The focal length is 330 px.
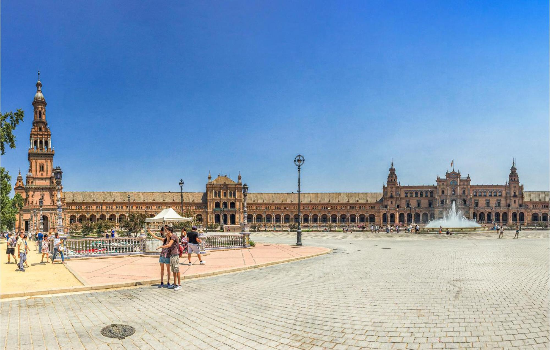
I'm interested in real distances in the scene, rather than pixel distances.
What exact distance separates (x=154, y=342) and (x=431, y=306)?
21.4 feet

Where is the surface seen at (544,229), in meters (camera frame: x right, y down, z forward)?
(56.73, 11.57, 70.19)

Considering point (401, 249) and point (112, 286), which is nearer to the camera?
point (112, 286)

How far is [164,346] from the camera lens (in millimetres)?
5922

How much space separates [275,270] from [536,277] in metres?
9.93

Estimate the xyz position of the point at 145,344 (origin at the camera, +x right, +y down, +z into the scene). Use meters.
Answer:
(-2.36, 3.07, 6.05)

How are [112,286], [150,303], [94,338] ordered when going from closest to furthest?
[94,338] < [150,303] < [112,286]

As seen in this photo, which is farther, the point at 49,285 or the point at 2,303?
the point at 49,285

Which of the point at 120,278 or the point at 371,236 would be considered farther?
the point at 371,236

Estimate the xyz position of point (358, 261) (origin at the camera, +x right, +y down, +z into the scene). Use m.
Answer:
(4.40, 4.55, 17.50)

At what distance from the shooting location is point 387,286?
35.4 feet

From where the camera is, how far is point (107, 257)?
1906 centimetres

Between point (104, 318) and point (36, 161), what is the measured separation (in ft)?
291

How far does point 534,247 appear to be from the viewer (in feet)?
86.4

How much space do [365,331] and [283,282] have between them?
17.3 feet

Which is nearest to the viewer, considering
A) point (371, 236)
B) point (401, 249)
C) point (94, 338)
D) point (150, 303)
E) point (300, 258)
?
point (94, 338)

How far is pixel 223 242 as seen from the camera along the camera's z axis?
925 inches

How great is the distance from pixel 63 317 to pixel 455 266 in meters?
15.4

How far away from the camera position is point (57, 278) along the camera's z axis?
40.9 feet

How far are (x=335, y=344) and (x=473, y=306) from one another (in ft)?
14.9

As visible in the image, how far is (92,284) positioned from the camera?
36.1 feet

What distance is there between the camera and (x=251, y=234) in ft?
186

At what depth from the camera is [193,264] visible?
15.8m
